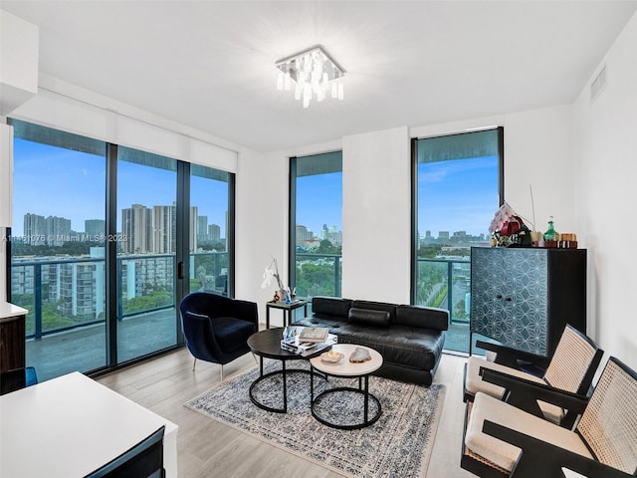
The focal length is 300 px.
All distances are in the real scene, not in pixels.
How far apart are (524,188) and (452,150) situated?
95 centimetres

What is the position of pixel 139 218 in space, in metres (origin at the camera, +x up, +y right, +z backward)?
(0.24, -2.13, -3.63)

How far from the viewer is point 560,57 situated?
2.37 meters

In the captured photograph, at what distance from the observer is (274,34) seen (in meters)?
2.12

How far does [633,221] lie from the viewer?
1921mm

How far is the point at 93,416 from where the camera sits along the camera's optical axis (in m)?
1.04

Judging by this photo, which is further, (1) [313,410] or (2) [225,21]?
(1) [313,410]

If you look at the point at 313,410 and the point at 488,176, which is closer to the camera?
the point at 313,410

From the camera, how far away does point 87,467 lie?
816mm

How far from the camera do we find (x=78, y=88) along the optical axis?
2887 mm

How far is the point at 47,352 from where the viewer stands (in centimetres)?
298

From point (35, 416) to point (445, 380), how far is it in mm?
3186

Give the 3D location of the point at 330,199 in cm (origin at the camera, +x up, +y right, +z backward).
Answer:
(61, 19, -476)

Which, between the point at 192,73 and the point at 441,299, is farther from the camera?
the point at 441,299

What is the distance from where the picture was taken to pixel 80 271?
315cm

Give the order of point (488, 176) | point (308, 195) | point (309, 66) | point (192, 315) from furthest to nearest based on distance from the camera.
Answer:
point (308, 195), point (488, 176), point (192, 315), point (309, 66)

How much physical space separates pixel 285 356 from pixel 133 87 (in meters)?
2.84

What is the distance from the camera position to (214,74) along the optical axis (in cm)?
264

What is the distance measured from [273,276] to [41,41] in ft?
10.6

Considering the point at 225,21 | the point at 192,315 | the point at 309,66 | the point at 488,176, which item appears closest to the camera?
the point at 225,21

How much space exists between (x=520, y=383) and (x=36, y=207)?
4.06m

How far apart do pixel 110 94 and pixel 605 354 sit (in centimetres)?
491

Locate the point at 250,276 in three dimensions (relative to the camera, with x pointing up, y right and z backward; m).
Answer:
(-0.63, -1.14, -5.11)
